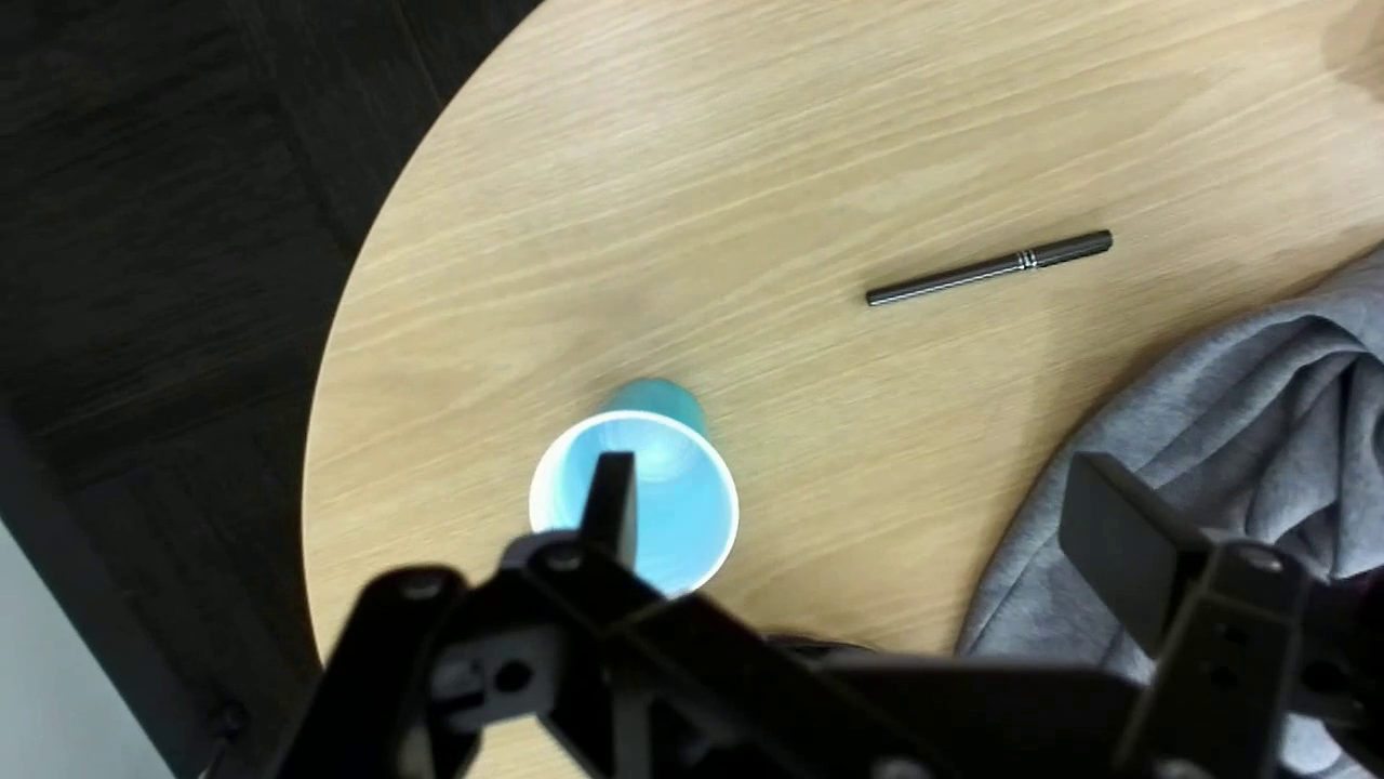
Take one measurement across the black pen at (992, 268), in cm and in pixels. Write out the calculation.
Physical size ≈ 13.7 cm
Edge pixels: (866, 301), (1112, 238)
Size in the image = √((1112 − 866)² + (301 − 238)²) = 254 px
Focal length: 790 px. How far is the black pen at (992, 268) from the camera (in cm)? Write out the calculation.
Distance from the camera = focal length × physical size ÷ size in the image = 790 × 13.7 ÷ 254 = 42.6 cm
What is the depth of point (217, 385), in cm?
128.3
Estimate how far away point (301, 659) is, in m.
1.43
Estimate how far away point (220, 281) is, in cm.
123.4
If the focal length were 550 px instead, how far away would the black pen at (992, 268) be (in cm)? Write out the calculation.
Distance from the camera = focal length × physical size ÷ size in the image = 550 × 13.7 ÷ 254 = 29.7 cm
